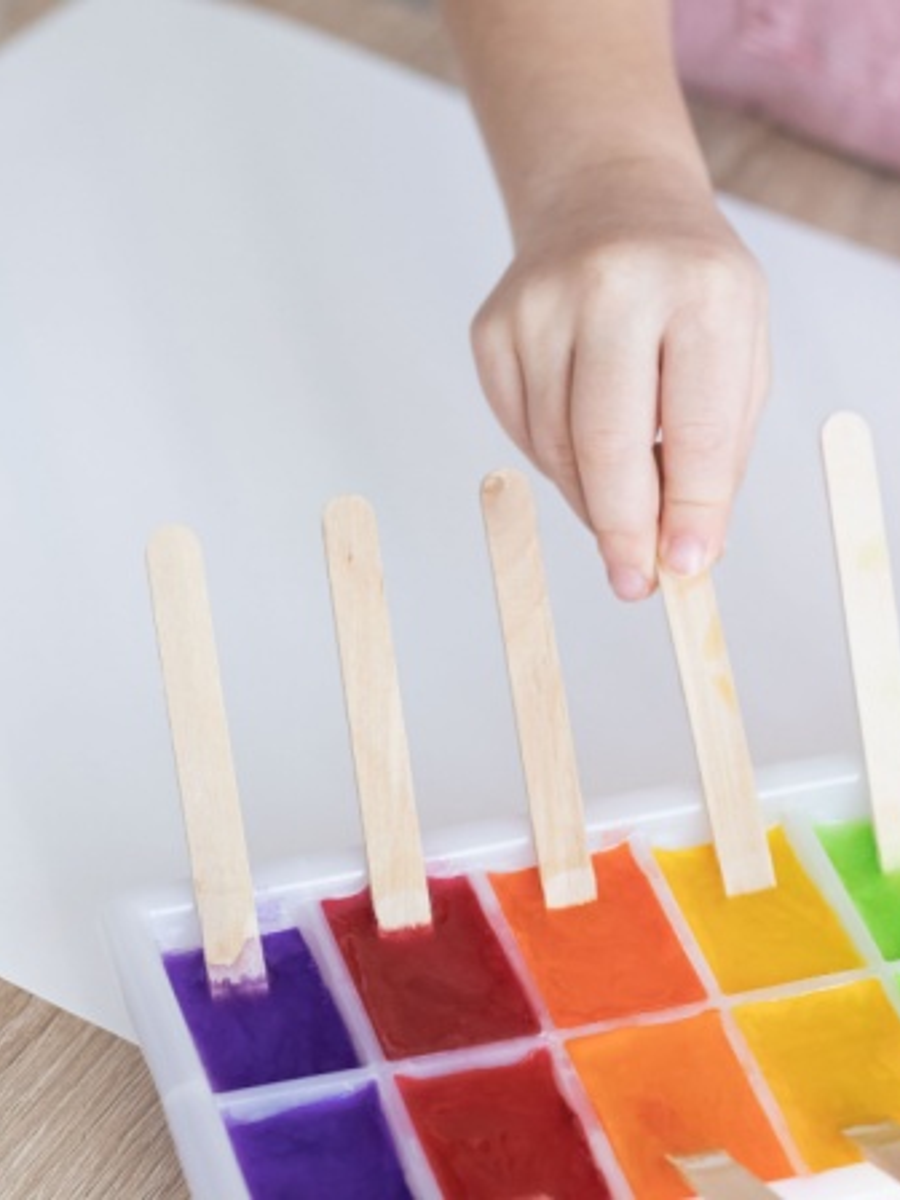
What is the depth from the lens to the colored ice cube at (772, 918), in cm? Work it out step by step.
Opposite edges: (654, 851), (862, 964)
Actual size parallel to the image plane ~ 6.1 cm
Size in the image = sqrt((862 - 654)**2 + (964 - 851)**2) = 237 px
Focal length ~ 2290 px
Distance = focal length * actual size / size in the image = 2290 * 6.1 / 237 = 58.9 cm
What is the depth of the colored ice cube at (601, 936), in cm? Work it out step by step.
Opposite edges: (489, 874), (703, 1000)
Actual size parallel to the image plane ~ 6.3 cm
Size in the image = sqrt((703 - 489)**2 + (1000 - 874)**2) = 248 px
Distance = focal length * actual size / size in the image = 2290 * 6.3 / 248 = 58.2 cm
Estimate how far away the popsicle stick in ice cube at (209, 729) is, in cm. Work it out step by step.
Opposite edges: (168, 527), (239, 987)
Actual size parallel to the image plane ~ 11.5 cm
Size in the image = sqrt((239 - 168)**2 + (987 - 527)**2) = 465 px
Distance = focal length * actual size / size in the image = 2290 * 11.5 / 465 = 56.6 cm
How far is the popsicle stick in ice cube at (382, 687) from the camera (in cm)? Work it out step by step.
Opposite edges: (343, 494), (404, 931)
Actual size parallel to the image plane ~ 11.3 cm
Size in the image = sqrt((404 - 343)**2 + (931 - 494)**2) = 441 px
Distance = focal length * actual size / size in the image = 2290 * 11.3 / 441 = 58.7 cm
